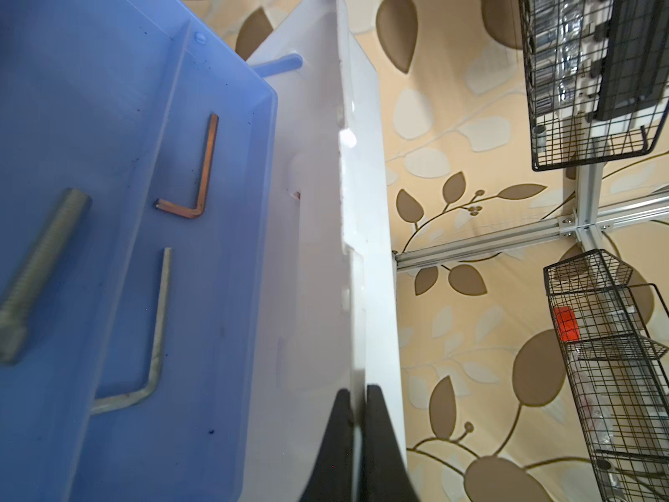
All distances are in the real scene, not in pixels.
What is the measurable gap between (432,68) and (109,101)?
1.164 ft

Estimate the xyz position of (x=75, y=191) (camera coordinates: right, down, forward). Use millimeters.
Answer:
(-113, -25, 133)

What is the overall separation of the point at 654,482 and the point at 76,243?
62.3 centimetres

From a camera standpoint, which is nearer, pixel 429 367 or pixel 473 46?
pixel 473 46

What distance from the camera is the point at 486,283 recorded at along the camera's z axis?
0.62m

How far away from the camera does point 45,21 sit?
141 millimetres

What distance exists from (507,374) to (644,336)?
0.21 metres

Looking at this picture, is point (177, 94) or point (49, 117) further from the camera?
point (177, 94)

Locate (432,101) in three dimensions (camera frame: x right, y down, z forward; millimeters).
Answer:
(144, -203, 394)

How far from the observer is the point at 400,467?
6.1 cm

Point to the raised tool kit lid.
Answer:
(320,218)

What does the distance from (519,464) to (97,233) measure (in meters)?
0.64

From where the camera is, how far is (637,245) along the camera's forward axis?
475 mm

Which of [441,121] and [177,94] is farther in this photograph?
[441,121]

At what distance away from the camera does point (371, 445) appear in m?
0.07

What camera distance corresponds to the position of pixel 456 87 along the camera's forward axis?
372 millimetres

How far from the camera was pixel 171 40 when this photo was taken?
183 mm

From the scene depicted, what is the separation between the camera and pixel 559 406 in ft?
1.51
